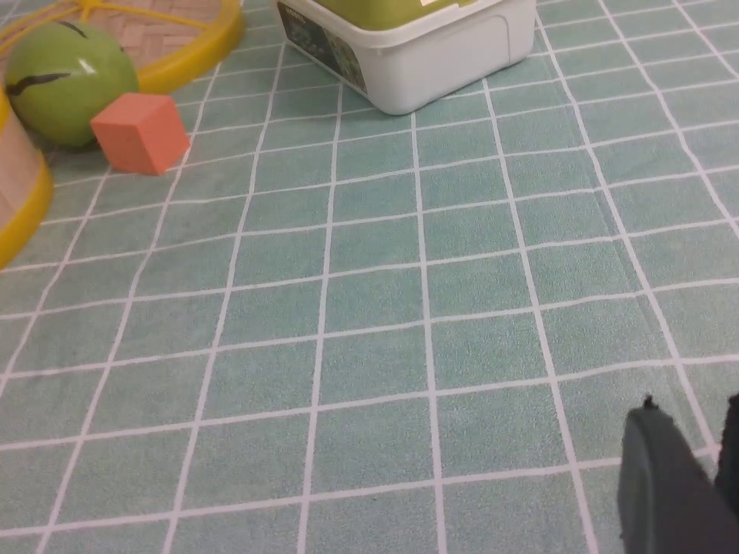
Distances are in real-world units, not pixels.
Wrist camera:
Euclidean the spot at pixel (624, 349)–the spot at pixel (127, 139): 33.1 centimetres
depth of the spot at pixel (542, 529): 23.7 centimetres
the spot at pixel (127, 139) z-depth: 45.6 centimetres
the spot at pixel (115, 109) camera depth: 46.3 centimetres
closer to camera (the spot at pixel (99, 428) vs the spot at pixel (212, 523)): the spot at pixel (212, 523)
